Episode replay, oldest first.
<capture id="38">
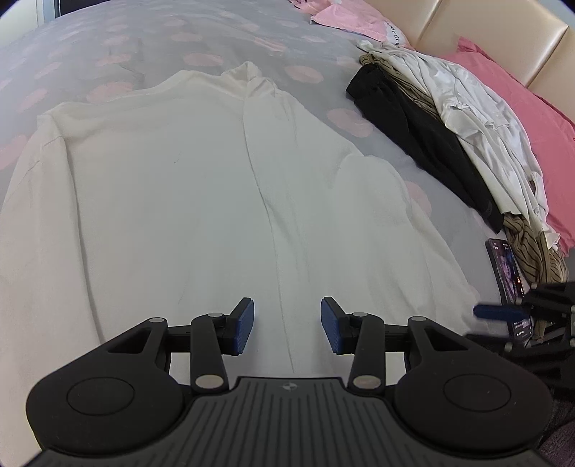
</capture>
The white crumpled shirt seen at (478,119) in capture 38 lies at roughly forty centimetres from the camera.
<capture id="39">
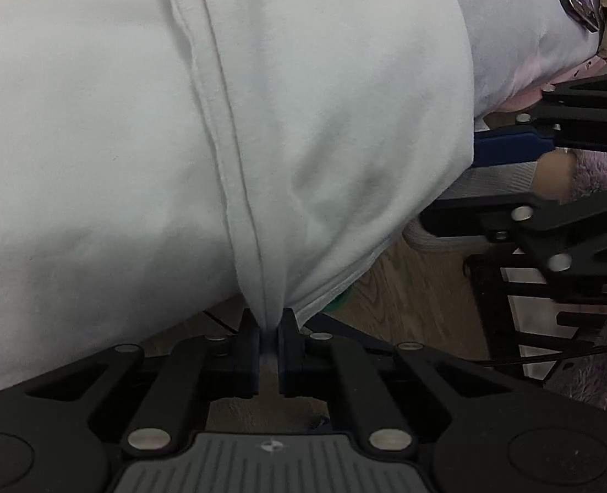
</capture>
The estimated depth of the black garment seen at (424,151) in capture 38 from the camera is thirty-six centimetres.
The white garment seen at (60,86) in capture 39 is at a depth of eight centimetres.
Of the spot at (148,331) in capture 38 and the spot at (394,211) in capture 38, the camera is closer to the spot at (148,331) in capture 38.
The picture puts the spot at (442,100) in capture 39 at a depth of fourteen centimetres.
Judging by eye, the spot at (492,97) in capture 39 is nineteen centimetres from the camera.
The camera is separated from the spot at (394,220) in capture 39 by fourteen centimetres.
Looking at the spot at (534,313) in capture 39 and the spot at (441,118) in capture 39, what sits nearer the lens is the spot at (441,118) in capture 39.
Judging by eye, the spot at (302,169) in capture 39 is twelve centimetres from the camera.
